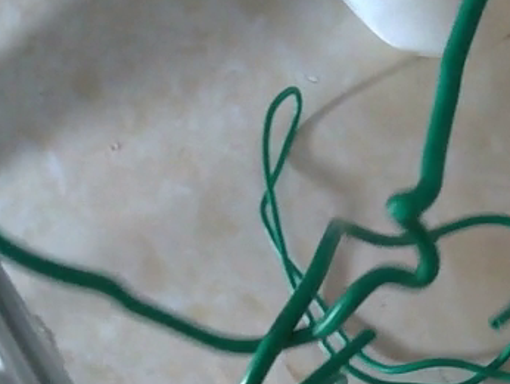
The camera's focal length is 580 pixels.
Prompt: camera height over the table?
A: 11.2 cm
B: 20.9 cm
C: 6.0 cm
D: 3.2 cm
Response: B

